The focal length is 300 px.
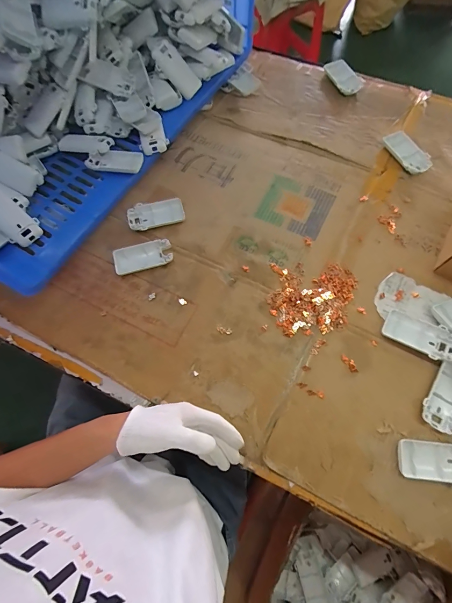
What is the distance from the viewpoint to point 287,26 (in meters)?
1.222

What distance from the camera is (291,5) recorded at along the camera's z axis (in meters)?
1.134

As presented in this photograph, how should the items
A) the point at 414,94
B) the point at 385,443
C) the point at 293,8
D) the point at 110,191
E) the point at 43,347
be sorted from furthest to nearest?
the point at 293,8 → the point at 414,94 → the point at 110,191 → the point at 43,347 → the point at 385,443

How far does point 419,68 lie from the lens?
176.5 cm

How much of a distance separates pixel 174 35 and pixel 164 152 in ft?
0.669

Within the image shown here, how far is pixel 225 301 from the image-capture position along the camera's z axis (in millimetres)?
487

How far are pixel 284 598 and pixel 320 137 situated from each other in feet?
2.924

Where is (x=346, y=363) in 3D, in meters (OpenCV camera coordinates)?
(0.175, 0.090, 0.440)

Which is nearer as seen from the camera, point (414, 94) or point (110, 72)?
point (110, 72)

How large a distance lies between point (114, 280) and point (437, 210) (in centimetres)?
55.3

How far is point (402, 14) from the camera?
156.0 centimetres

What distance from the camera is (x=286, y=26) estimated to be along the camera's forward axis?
1219 millimetres

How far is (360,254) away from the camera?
494 mm

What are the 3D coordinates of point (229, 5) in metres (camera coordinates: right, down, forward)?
(0.006, -0.542, 0.563)

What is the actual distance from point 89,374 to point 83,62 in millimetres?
503

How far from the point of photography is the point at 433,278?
47.5 cm

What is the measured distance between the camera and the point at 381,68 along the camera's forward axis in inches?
70.11

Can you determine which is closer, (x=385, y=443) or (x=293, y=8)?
(x=385, y=443)

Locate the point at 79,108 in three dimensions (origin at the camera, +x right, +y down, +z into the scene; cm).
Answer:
(-25.0, -33.0, 52.4)

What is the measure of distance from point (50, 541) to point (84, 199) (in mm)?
477

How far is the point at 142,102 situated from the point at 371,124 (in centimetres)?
43.0

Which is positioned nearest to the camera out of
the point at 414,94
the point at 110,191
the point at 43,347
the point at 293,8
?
the point at 43,347

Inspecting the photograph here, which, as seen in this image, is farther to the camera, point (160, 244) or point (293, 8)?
point (293, 8)
